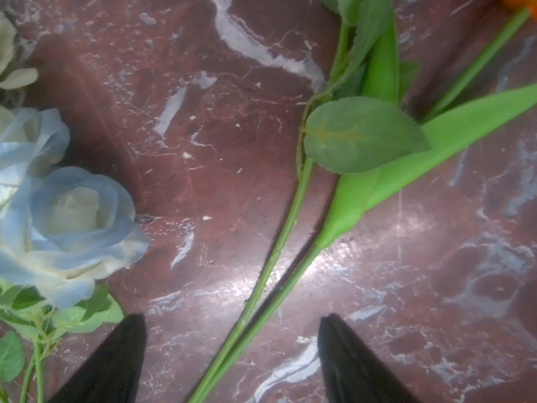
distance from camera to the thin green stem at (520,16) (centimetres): 10.9
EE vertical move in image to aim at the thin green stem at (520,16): up
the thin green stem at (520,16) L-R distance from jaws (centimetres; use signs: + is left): -12.0
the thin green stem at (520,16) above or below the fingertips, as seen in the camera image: above
